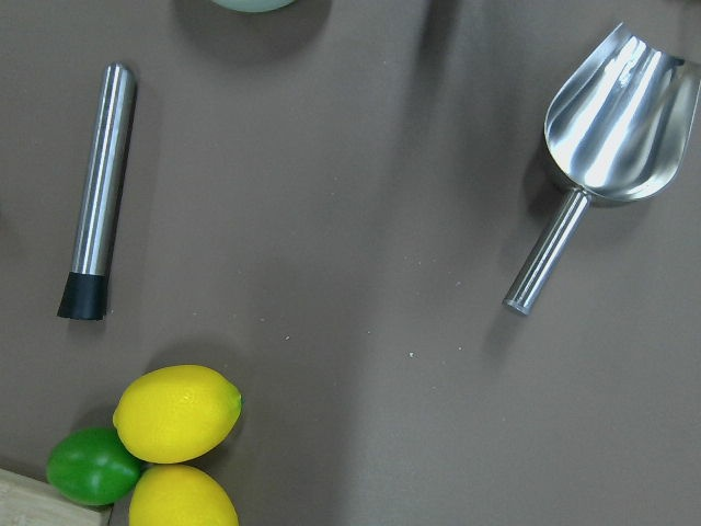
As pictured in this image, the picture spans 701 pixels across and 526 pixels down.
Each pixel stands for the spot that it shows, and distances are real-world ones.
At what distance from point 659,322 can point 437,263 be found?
0.170 meters

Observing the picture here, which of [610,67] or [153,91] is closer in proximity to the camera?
[610,67]

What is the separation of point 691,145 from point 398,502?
1.152 feet

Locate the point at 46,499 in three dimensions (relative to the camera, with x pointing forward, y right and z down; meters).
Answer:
(0.388, -0.235, 0.184)

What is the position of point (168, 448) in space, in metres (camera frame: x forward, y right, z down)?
(0.345, -0.125, 0.128)

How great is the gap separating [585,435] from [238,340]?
0.896ft

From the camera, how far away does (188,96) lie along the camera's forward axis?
418 millimetres

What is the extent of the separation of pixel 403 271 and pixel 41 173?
31.3 cm

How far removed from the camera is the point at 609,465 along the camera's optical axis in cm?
37.2

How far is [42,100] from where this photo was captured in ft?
1.403

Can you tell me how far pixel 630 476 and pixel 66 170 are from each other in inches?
19.84

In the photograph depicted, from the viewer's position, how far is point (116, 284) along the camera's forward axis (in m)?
0.412

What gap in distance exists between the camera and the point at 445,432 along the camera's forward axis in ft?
1.257

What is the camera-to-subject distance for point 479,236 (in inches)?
15.38

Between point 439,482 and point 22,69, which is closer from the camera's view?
point 439,482

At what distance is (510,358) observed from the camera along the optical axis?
1.256ft

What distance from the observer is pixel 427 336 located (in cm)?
38.9

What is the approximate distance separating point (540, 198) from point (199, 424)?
0.983 ft

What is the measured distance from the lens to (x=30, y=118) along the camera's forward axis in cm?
42.8

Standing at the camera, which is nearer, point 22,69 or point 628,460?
point 628,460

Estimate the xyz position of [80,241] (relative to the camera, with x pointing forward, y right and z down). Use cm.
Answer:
(39.4, -21.1, -1.5)
